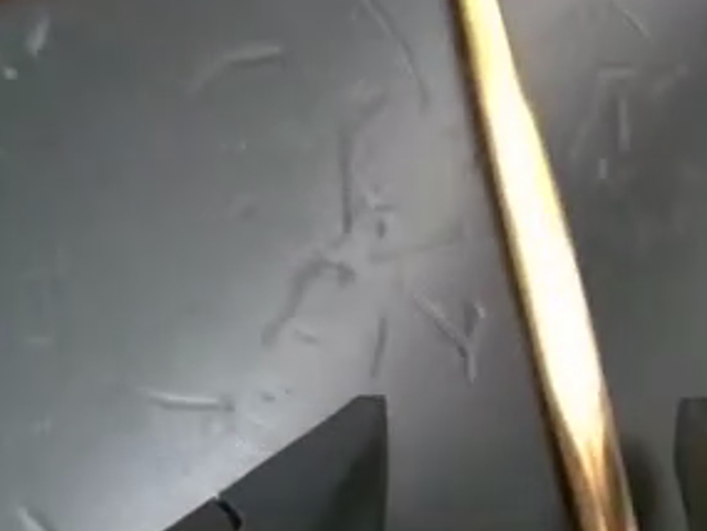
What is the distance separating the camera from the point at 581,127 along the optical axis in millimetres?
131

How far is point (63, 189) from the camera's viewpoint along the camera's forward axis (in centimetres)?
12.4

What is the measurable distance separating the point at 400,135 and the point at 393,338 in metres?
0.034

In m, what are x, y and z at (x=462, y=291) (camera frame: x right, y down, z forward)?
(0.017, 0.004, 0.120)

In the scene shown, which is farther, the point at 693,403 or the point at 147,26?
the point at 147,26

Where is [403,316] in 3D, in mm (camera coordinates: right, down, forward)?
(8, 7, 118)

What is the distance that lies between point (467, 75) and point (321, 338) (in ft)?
0.169

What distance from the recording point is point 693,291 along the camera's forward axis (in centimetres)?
12.1

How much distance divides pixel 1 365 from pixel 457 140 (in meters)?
0.074

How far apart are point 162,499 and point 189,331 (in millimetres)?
23

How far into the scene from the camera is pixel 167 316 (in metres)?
0.117

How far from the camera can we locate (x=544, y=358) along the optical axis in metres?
0.115

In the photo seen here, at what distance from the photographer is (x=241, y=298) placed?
4.67 inches

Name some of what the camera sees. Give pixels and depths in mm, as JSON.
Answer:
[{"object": "lone copper knife", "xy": [542, 289], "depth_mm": 118}]

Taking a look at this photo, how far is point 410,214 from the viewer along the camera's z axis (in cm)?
12.4

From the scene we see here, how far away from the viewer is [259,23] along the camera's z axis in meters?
0.137
